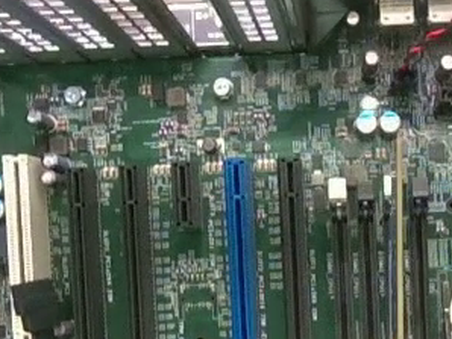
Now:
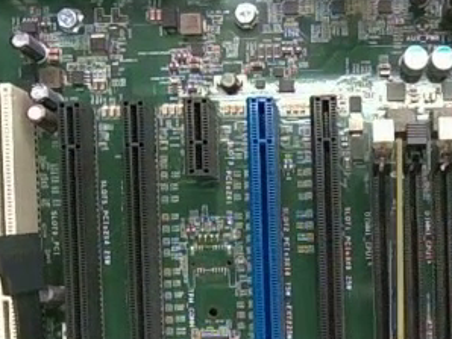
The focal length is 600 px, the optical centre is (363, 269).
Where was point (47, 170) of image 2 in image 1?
[58, 222]
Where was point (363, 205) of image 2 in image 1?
[325, 247]
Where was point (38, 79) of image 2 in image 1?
[49, 147]
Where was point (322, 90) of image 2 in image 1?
[289, 149]
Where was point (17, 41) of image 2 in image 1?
[31, 118]
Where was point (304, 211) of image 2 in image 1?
[275, 253]
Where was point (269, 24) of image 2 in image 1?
[242, 95]
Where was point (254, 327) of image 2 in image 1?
out of view
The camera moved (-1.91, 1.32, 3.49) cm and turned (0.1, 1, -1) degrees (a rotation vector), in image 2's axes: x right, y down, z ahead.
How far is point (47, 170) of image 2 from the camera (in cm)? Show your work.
In image 1: (58, 222)
Lens distortion: small
With the camera's turn undone = (58, 222) rotated by (-0.1, -1, 1) degrees = (46, 217)
Parallax in y = 217 - 170 = 47 px
Pixels from centre = 217 - 269 = -52 px
Depth = (focal length * move down - pixels from centre * move ahead) / parallax = (600 * 1.32 - (-52) * 3.49) / 47 = (792 - (-181.48)) / 47 = 973.48 / 47 = 20.7 cm
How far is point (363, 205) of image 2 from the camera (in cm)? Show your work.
In image 1: (325, 247)
Lens distortion: small
With the camera's turn undone = (325, 247) rotated by (-0.1, -1, 1) degrees = (315, 247)
Parallax in x = 315 - 363 = -48 px
Pixels from centre = 315 - 363 = -48 px
Depth = (focal length * move right - pixels from centre * move ahead) / parallax = (600 * (-1.91) - (-48) * 3.49) / (-48) = (-1146 - (-167.52)) / (-48) = -978.48 / (-48) = 20.4 cm
